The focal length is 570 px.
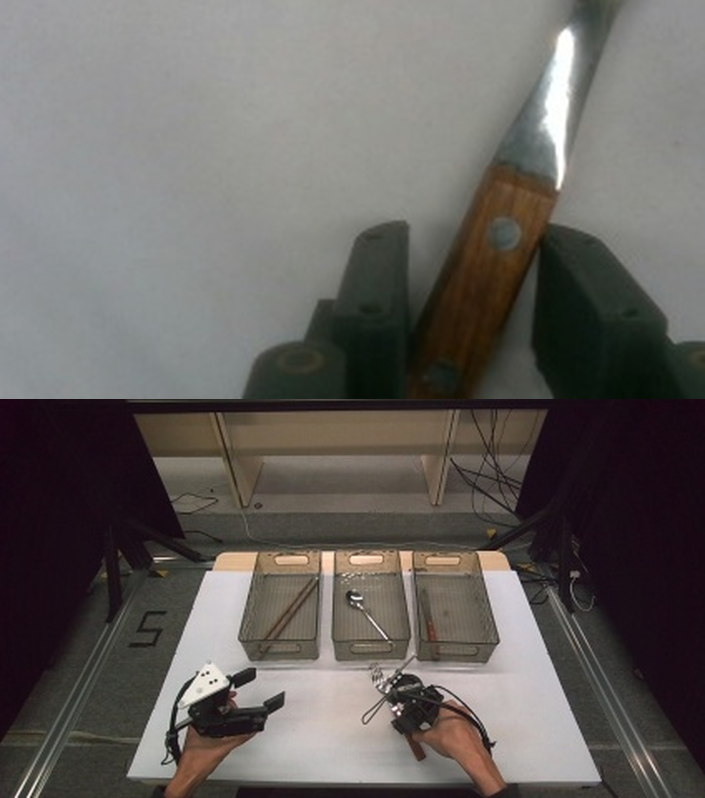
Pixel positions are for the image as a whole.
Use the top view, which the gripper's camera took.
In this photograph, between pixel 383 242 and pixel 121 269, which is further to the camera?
pixel 121 269

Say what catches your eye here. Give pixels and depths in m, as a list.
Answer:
- fork (561, 83): 0.103 m

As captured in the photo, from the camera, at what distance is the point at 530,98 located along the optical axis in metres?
0.104

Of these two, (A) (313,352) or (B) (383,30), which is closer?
(A) (313,352)

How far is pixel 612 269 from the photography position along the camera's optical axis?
74mm

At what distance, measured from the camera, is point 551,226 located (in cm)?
10.2

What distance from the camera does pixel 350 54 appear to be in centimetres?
11.3

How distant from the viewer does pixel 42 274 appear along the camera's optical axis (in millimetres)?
121

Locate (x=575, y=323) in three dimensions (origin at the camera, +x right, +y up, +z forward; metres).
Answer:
(0.030, -0.017, 0.072)

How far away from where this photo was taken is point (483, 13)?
0.359 ft

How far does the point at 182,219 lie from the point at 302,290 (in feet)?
0.091

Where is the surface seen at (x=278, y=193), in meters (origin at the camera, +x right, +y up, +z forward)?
(-0.014, 0.001, 0.114)

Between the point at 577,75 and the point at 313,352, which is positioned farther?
the point at 577,75

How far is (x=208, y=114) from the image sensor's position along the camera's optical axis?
117 millimetres

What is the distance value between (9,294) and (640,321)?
11.8cm

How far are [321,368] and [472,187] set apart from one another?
56 millimetres

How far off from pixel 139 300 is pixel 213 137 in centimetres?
3.5

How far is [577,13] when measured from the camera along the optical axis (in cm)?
10.6
